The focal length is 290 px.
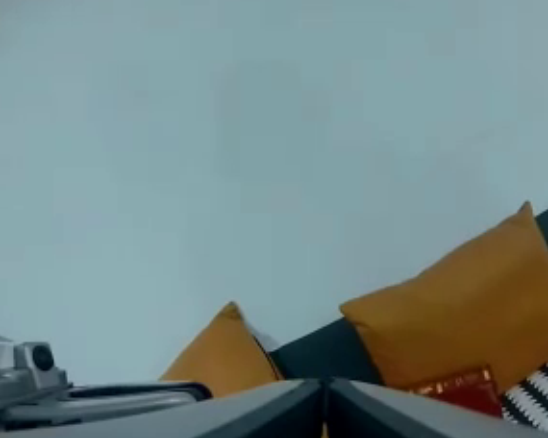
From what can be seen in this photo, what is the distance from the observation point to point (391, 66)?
70.1cm

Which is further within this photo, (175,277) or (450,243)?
(175,277)

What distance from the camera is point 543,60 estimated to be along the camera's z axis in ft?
2.08

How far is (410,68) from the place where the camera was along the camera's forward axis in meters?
0.69

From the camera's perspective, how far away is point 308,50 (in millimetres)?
726

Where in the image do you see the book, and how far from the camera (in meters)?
(464, 390), 0.421 meters

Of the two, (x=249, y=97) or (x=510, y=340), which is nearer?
(x=510, y=340)

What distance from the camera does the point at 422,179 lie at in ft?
2.31

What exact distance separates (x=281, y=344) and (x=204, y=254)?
0.33 m

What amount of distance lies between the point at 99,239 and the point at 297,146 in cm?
62.2

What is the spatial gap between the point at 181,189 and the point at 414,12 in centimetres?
82.0

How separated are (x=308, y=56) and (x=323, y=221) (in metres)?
0.44

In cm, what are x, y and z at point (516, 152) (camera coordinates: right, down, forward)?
(69.4, -21.0, 66.3)

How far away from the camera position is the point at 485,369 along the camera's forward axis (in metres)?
0.42

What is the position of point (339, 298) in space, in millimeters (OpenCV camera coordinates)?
(171, 214, 746)

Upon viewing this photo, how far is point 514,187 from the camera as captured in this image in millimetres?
668

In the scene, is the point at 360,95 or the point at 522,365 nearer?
the point at 522,365

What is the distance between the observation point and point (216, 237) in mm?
778
